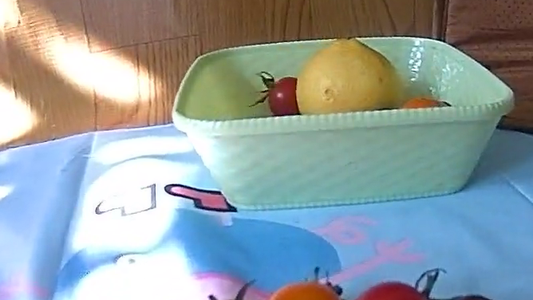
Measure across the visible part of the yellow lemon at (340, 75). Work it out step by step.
Actual size ≈ 5.9 cm
Edge pixels: (297, 78), (396, 72)
Size in pixels = sqrt((396 - 297)^2 + (78 - 72)^2) = 99 px
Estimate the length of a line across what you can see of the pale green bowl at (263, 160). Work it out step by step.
Actual size ≈ 15.5 cm
Edge pixels: (184, 132), (511, 109)
Size in pixels = sqrt((511 - 184)^2 + (132 - 109)^2) = 328 px
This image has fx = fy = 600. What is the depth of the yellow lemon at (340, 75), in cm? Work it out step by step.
Distance from the camera = focal length * actual size / size in pixels = 600 * 5.9 / 99 = 35.8 cm
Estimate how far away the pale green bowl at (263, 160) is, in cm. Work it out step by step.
Distance from the camera = focal length * actual size / size in pixels = 600 * 15.5 / 328 = 28.4 cm
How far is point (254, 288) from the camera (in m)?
0.239
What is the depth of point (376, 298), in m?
0.197
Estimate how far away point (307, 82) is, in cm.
34.5
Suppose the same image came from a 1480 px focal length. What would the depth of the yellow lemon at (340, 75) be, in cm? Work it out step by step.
Distance from the camera = focal length * actual size / size in pixels = 1480 * 5.9 / 99 = 88.2 cm
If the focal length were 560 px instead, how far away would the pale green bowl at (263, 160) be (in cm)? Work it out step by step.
Distance from the camera = focal length * actual size / size in pixels = 560 * 15.5 / 328 = 26.5 cm
